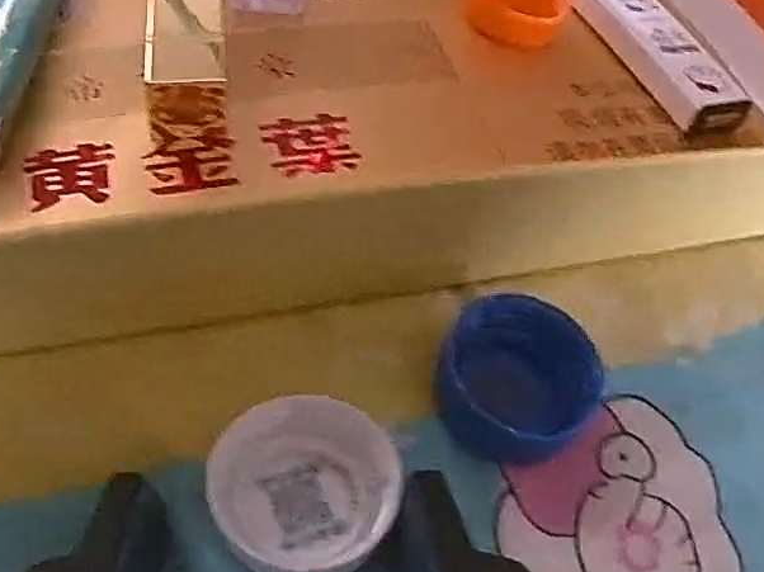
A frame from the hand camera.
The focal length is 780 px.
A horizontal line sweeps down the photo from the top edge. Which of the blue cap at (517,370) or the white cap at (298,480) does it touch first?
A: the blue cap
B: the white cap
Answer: A
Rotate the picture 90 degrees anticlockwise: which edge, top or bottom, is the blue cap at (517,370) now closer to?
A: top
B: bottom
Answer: A
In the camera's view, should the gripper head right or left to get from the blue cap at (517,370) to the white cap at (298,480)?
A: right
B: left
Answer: B
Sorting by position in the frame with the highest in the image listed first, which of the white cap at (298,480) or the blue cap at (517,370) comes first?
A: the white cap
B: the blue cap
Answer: B
